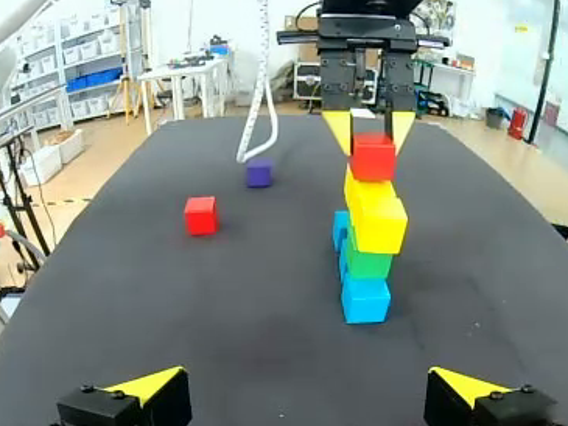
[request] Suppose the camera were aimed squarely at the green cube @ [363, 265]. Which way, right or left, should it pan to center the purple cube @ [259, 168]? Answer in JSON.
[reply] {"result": "left"}
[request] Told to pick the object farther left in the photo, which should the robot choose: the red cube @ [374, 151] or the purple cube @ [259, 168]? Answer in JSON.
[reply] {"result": "the purple cube"}
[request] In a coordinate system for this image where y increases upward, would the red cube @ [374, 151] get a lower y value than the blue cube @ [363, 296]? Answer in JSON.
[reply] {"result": "no"}
